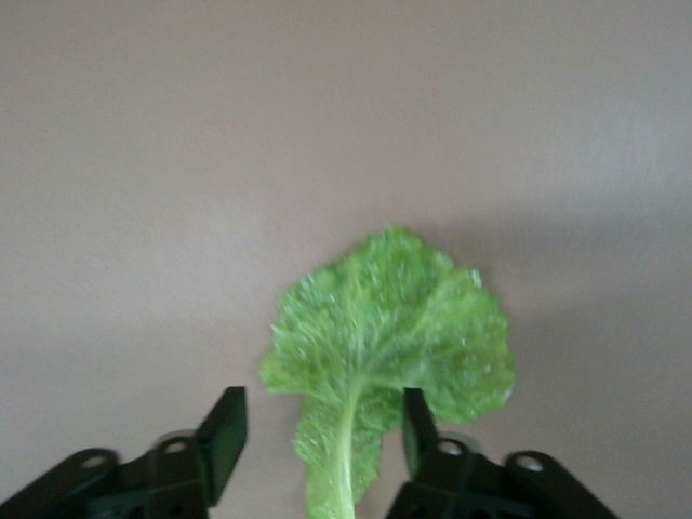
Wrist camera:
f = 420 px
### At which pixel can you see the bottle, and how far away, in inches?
I don't see the bottle anywhere in the frame.

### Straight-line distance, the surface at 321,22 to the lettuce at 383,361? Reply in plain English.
7.5 inches

